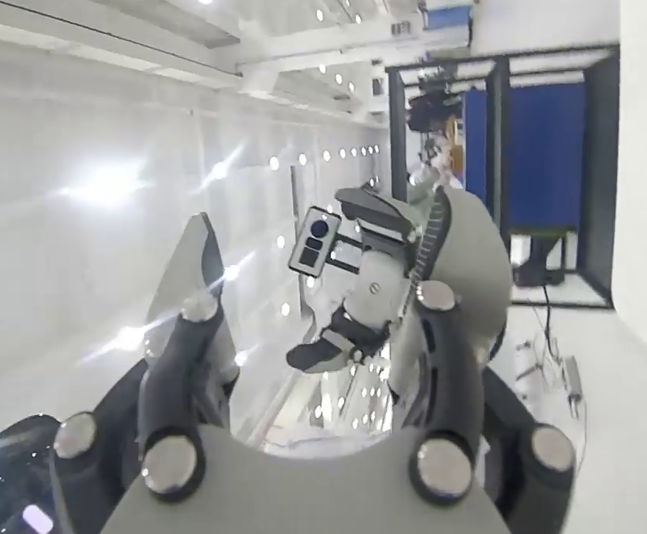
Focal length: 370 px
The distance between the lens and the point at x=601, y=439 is 7 feet.
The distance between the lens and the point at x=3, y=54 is 10 feet.
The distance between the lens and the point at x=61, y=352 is 12 feet.
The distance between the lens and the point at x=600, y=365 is 8 feet.
